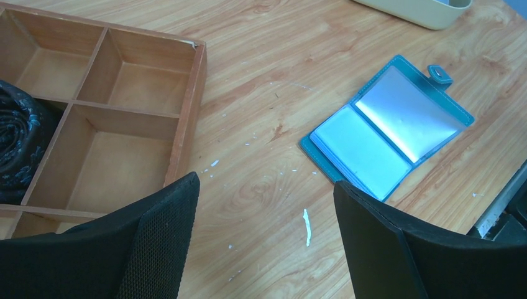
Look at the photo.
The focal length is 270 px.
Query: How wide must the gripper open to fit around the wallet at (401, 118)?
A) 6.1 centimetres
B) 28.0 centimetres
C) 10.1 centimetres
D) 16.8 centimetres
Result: C
